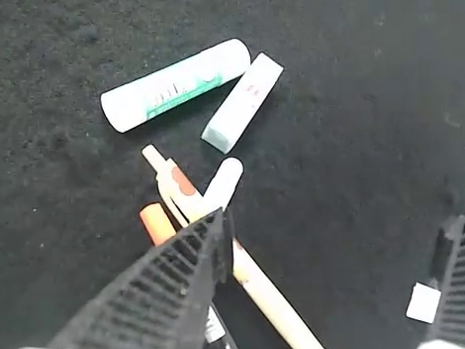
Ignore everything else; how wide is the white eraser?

0.6 in

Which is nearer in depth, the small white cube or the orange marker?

the orange marker

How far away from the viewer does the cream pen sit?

7.8 in

